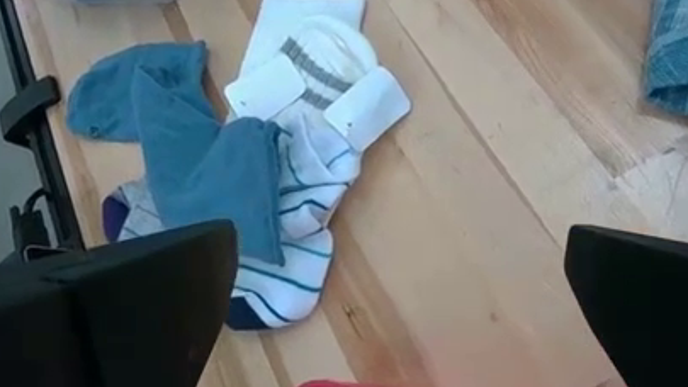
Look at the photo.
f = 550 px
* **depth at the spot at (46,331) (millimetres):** 63
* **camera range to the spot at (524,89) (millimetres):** 319
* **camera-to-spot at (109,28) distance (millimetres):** 451
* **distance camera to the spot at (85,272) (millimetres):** 72
